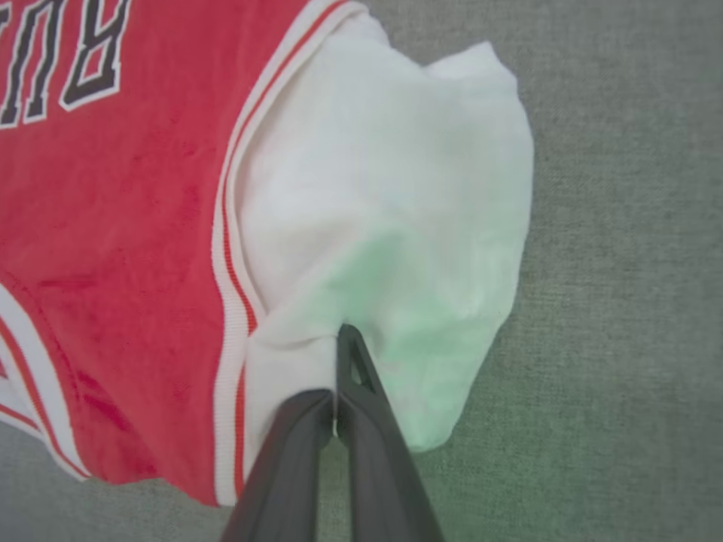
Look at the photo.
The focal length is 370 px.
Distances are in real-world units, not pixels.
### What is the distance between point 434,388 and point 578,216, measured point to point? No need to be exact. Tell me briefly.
It's about 68mm.

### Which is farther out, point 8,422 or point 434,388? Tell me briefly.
Point 8,422 lies farther out.

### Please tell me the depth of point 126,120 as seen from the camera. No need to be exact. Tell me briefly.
Looks like 133mm.

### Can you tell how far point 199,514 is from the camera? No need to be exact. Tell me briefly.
Estimated at 127mm.

